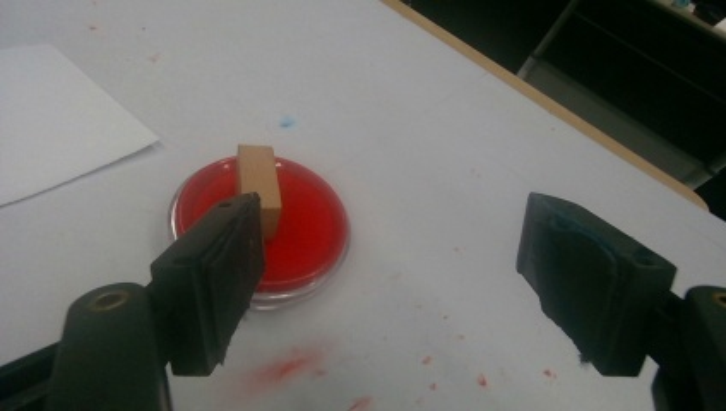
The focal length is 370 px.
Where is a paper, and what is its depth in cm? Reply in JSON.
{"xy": [69, 132], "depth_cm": 17.8}
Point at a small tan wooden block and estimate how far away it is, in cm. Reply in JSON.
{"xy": [255, 166], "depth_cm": 15.4}
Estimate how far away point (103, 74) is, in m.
0.212
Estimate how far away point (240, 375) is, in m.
0.136
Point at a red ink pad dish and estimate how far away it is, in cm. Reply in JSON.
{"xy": [305, 249], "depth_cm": 16.3}
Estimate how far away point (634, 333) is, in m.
0.069
